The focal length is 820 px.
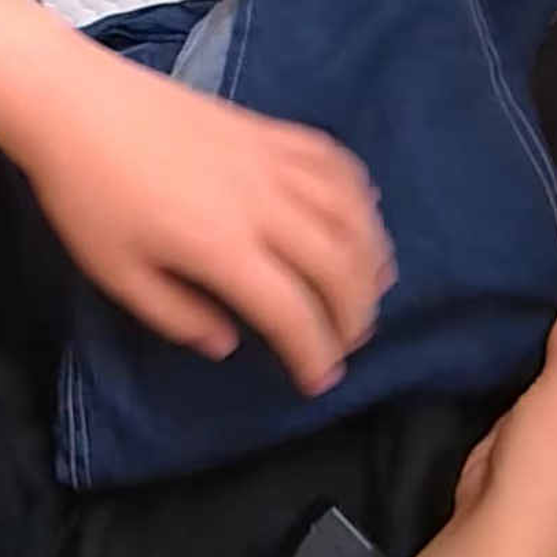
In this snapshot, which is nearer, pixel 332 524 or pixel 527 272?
pixel 332 524

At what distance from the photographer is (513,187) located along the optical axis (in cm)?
38.2

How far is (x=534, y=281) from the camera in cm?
37.9

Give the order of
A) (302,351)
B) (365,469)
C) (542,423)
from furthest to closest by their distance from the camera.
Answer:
(365,469) → (542,423) → (302,351)

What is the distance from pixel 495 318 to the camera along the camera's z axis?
0.391 metres

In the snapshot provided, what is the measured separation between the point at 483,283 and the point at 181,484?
0.167m

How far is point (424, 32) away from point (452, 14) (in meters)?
0.019

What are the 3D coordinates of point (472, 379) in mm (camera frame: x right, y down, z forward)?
(92, 47, 394)

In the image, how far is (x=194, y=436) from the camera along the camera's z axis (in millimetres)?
371

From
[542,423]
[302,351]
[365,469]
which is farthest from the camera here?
[365,469]

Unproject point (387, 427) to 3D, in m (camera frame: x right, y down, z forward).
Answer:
(0.051, 0.069, 0.392)

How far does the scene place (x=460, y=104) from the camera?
1.270 ft

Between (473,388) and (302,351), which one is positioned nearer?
(302,351)

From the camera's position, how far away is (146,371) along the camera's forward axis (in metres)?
0.354

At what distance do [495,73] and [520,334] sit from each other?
0.127 metres

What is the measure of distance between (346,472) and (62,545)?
129 mm

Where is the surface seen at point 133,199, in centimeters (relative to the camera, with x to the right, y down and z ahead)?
(-5.4, -3.0, 30.4)

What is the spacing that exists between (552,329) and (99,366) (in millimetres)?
212

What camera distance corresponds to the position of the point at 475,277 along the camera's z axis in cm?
37.4

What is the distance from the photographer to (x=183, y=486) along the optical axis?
0.392 m

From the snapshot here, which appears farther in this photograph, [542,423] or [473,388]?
[473,388]

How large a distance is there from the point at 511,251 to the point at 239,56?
15.6 centimetres

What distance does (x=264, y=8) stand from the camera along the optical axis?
385mm
